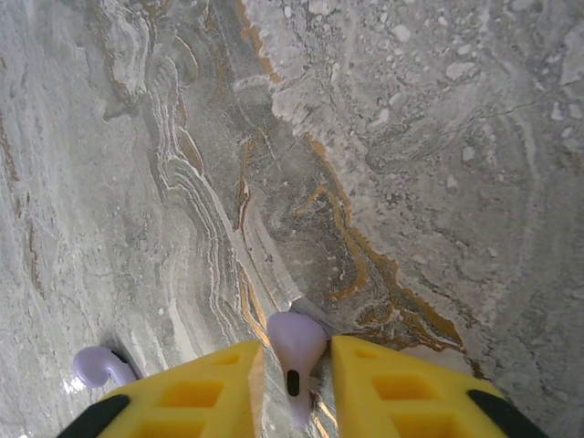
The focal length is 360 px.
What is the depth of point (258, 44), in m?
0.098
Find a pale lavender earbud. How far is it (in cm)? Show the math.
Pixel: (96, 364)
Opposite edges: (73, 368), (127, 364)
Span in the image = sqrt((127 - 73)**2 + (368 - 364)**2) = 54 px
True span ~ 1.9 cm
Distance from the camera = focal length * true span / span in the image = 360 * 1.9 / 54 = 12.7 cm
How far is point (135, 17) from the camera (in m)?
0.119
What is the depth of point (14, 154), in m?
0.159
